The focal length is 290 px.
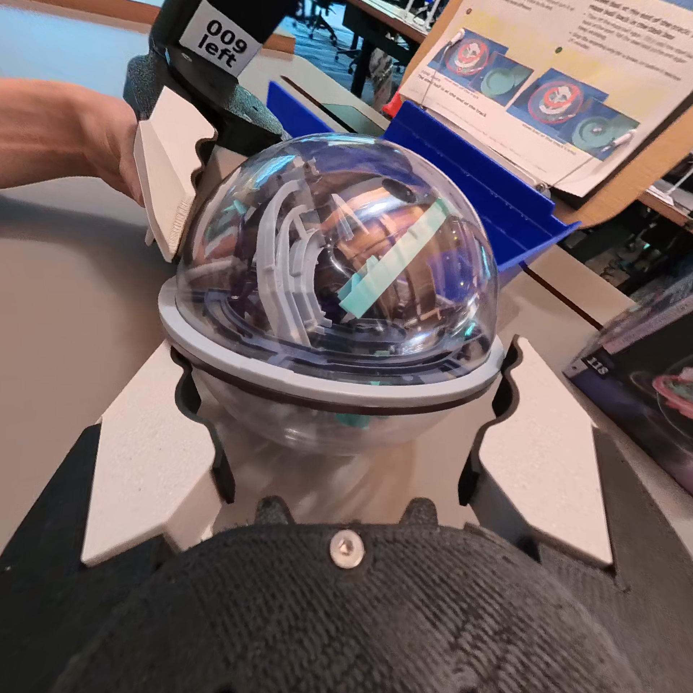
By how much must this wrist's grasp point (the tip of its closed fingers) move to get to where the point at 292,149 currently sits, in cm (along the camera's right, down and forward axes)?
(-2.1, -6.2, -4.0)

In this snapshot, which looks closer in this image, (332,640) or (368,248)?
(332,640)

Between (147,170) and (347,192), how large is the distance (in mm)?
82

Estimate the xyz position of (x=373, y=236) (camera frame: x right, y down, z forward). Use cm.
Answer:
(0.9, -3.7, 9.7)

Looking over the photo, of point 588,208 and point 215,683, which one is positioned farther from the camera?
point 588,208

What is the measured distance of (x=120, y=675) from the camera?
0.038m

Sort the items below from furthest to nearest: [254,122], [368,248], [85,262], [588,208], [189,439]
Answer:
[588,208] > [85,262] > [254,122] > [368,248] > [189,439]

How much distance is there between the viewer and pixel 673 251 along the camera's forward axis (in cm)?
114.2

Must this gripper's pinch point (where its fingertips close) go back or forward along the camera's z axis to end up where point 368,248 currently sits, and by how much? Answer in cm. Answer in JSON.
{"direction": "back", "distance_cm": 5.6}

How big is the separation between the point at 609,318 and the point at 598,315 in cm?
1.9

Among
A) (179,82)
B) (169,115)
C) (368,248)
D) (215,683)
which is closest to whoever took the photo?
(215,683)

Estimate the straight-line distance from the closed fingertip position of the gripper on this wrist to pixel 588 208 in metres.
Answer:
0.349

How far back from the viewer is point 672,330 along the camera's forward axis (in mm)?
244

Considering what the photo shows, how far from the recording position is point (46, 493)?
62 millimetres

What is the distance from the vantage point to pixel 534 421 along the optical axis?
7.9 cm

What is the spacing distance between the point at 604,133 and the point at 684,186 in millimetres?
1687

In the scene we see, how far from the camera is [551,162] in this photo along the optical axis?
12.99 inches

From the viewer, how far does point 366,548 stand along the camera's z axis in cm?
5.0

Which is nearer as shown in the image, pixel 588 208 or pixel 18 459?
pixel 18 459

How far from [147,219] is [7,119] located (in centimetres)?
9.4

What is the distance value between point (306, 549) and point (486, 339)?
0.095 meters

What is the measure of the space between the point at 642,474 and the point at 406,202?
34.9cm

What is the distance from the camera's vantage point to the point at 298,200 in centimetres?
10.1

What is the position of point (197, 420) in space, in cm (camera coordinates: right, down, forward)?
(-4.1, 2.0, 7.9)

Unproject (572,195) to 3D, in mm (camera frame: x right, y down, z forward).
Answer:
(254, -169, 327)

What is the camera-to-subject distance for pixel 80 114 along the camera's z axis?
0.591 feet

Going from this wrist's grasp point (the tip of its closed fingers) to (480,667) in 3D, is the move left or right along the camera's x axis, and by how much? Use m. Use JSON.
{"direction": "right", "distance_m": 0.018}
